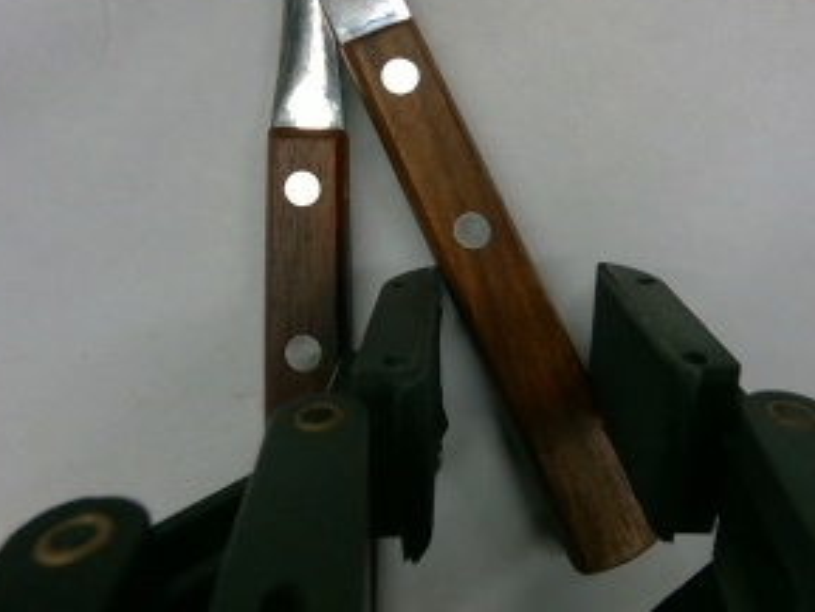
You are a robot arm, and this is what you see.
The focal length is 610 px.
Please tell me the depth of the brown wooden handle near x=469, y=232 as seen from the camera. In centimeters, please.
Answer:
That's 9.5cm.
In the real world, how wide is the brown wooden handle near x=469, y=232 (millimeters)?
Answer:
Approximately 13mm.
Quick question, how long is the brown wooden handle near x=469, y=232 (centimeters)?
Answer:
I'd say 8.9cm.
